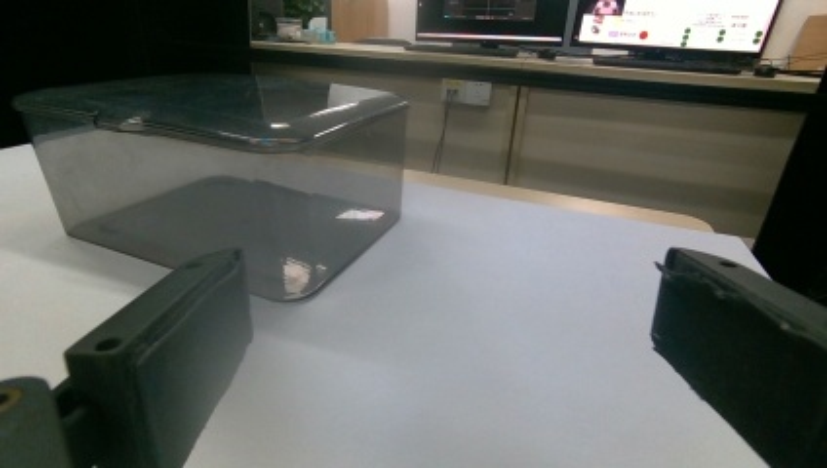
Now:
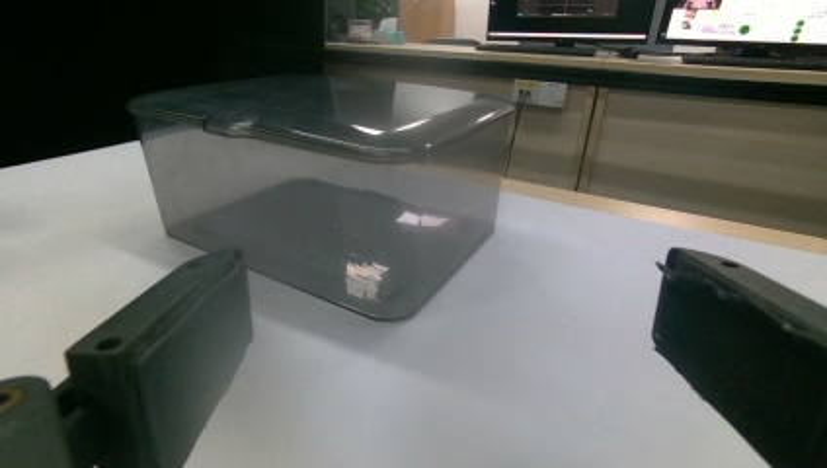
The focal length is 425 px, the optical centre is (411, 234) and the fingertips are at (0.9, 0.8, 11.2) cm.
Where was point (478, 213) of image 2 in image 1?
[379, 201]
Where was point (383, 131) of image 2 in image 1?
[273, 124]
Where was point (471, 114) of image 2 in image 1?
[365, 107]
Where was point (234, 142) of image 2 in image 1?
[131, 139]
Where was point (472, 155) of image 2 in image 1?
[367, 146]
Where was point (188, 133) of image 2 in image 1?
[82, 130]
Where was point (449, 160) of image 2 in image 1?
[339, 151]
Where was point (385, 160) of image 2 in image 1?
[271, 151]
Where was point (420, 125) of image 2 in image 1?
[311, 118]
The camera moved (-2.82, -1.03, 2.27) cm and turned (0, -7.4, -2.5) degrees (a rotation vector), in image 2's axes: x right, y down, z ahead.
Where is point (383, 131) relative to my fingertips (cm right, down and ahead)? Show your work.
Same point in image 1: (273, 124)
Lens distortion: small
Corrected for the turn = (273, 124) rotated by (0, 7.4, 2.5) degrees = (336, 123)
Disparity in x = 336 − 383 = -47 px
Pixels from centre = 336 − 411 = -75 px
Depth = (focal length × move right − pixels from centre × move ahead) / disparity = (425 × (-2.82) − (-75) × 2.27) / (-47) = (-1198.5 − (-170.25)) / (-47) = -1028.25 / (-47) = 21.9 cm
Right of the camera = (x − centre x) × depth / focal length = (383 − 411) × 21.9 / 425 = -1.4 cm
Down from the camera = (y − centre y) × depth / focal length = (131 − 234) × 21.9 / 425 = -5.3 cm
Offset = (right, down, depth) − fingertips = (-1.4, -5.3, 21.9) − (0.9, 0.8, 11.2) = (-2.3, -6.1, 10.7) cm
Between the fingers? no
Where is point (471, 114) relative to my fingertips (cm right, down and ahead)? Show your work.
Same point in image 1: (365, 107)
Lens distortion: small
Corrected for the turn = (365, 107) rotated by (0, 7.4, 2.5) degrees = (426, 107)
Disparity in x = 426 − 471 = -45 px
Pixels from centre = 426 − 411 = 15 px
Depth = (focal length × move right − pixels from centre × move ahead) / disparity = (425 × (-2.82) − 15 × 2.27) / (-45) = (-1198.5 − 34.05) / (-45) = -1232.55 / (-45) = 27.4 cm
Right of the camera = (x − centre x) × depth / focal length = (471 − 411) × 27.4 / 425 = 3.9 cm
Down from the camera = (y − centre y) × depth / focal length = (114 − 234) × 27.4 / 425 = -7.7 cm
Offset = (right, down, depth) − fingertips = (3.9, -7.7, 27.4) − (0.9, 0.8, 11.2) = (3.0, -8.5, 16.2) cm
Between the fingers? no
